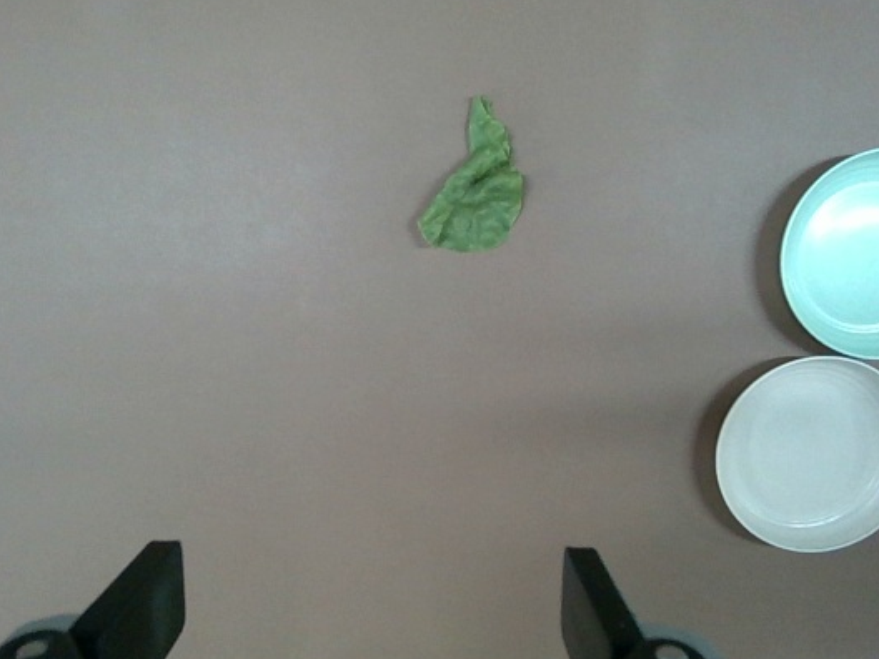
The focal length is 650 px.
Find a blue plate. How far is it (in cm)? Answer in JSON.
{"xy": [863, 240], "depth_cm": 61.4}
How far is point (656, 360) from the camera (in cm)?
64.1
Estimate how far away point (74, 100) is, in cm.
61.7
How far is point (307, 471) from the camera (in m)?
0.662
